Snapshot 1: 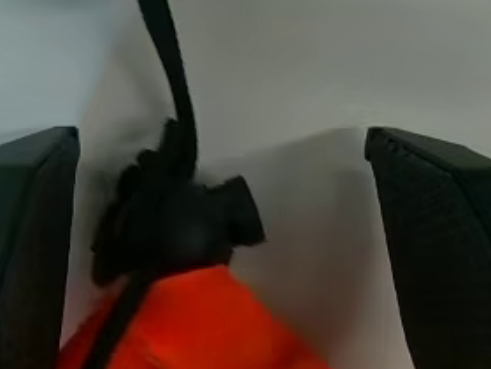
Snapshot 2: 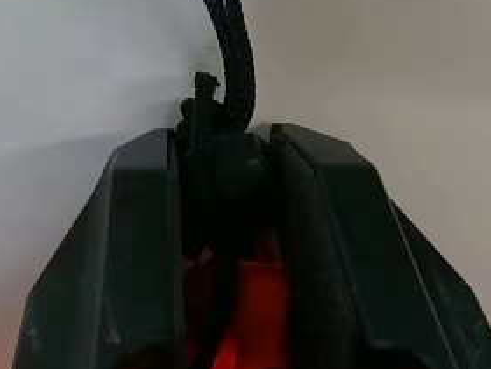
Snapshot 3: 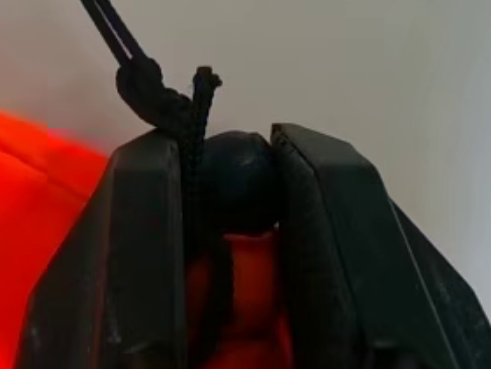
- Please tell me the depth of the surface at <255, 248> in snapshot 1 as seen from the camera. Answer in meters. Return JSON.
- {"answer_m": 0.114}
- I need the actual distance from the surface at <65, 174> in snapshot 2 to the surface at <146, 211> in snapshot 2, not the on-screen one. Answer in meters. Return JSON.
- {"answer_m": 0.042}
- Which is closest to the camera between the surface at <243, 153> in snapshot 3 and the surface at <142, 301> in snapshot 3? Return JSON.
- {"answer": "surface at <142, 301> in snapshot 3"}
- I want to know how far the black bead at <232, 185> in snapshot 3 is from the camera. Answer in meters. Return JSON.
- {"answer_m": 0.089}
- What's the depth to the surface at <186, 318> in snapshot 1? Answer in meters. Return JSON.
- {"answer_m": 0.100}
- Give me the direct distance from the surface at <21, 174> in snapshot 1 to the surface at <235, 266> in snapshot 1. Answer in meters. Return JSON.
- {"answer_m": 0.046}
